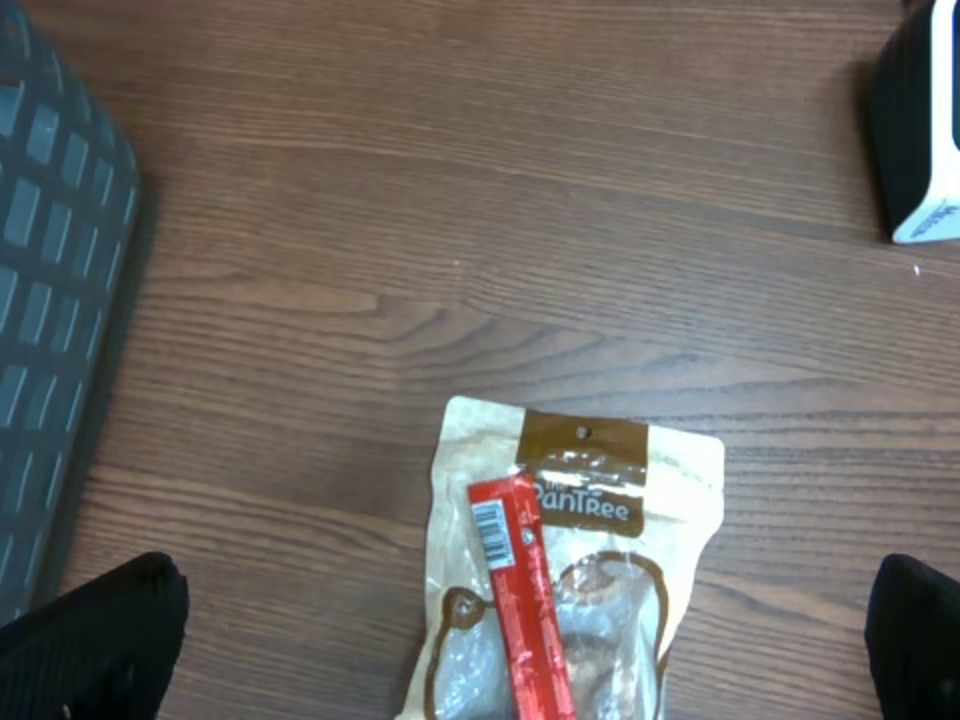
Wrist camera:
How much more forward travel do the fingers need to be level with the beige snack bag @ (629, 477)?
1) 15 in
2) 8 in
2
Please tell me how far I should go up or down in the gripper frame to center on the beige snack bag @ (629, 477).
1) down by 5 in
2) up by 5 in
1
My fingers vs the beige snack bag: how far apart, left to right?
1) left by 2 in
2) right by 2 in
2
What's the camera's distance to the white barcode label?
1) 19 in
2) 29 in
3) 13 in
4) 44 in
3
